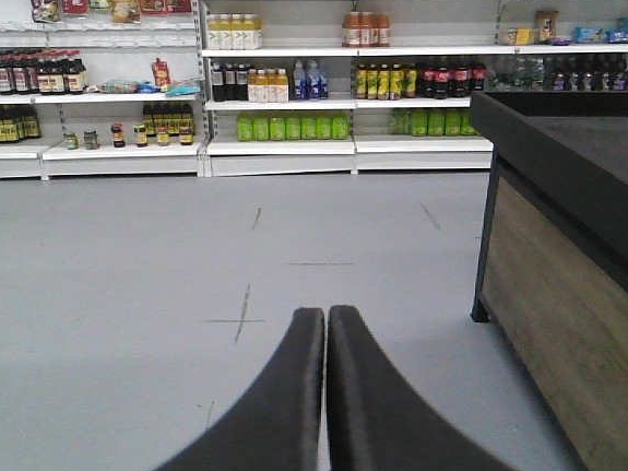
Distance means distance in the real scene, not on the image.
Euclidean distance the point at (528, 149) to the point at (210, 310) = 1.2 meters
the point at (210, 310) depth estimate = 1.9 meters
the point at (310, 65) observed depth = 3.1 meters
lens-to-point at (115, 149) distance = 3.2 meters
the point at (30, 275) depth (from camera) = 2.1 meters
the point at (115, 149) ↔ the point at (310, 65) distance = 1.3 meters
